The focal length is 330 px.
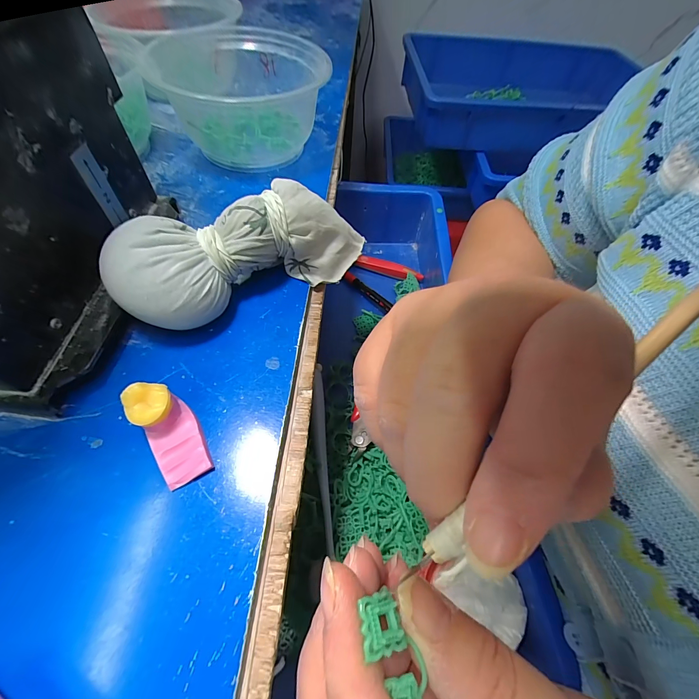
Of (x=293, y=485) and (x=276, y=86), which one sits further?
(x=276, y=86)

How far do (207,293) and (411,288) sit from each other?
0.257 metres

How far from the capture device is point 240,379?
0.575ft

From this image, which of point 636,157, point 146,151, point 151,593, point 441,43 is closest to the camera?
point 151,593

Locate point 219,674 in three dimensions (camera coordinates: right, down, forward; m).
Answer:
(-0.045, 0.113, 0.114)

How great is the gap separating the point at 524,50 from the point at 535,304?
0.840 meters

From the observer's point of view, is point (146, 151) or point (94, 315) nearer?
point (94, 315)

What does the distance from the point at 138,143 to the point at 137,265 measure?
0.629ft

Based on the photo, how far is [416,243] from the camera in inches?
16.69

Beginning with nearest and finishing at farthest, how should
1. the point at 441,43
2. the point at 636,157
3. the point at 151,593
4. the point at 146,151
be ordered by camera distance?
the point at 151,593, the point at 636,157, the point at 146,151, the point at 441,43

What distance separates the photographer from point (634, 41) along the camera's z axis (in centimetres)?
66.4

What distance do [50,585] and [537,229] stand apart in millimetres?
318

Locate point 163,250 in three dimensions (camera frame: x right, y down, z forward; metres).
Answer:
(-0.091, -0.048, 0.160)

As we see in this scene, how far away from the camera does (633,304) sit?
0.460ft

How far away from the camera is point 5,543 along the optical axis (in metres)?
0.132

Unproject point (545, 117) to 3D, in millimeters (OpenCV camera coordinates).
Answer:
(307, -364, 515)

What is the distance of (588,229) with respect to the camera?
0.192m

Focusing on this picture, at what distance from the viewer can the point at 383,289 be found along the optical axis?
404 mm

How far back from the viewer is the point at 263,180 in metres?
0.269

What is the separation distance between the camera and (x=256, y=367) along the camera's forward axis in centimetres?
18.0

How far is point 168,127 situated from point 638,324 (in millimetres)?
380

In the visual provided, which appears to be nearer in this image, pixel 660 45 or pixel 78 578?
pixel 78 578

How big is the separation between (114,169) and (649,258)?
0.272 m
